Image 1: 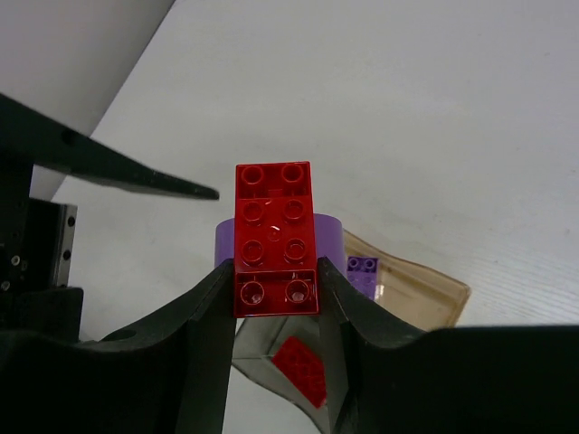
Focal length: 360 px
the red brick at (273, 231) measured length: 5.9 cm.
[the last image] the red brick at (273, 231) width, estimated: 3.1 cm.
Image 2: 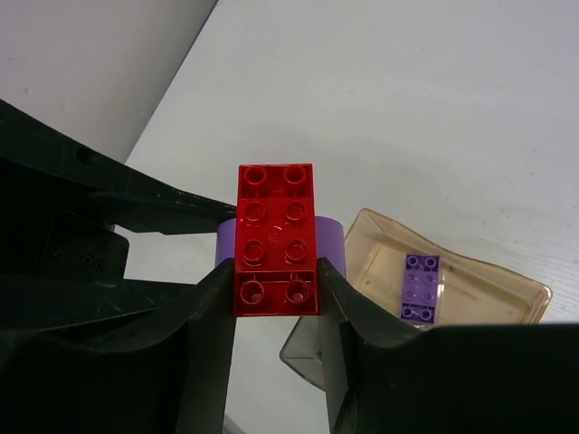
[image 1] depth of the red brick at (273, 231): 13.6 cm.
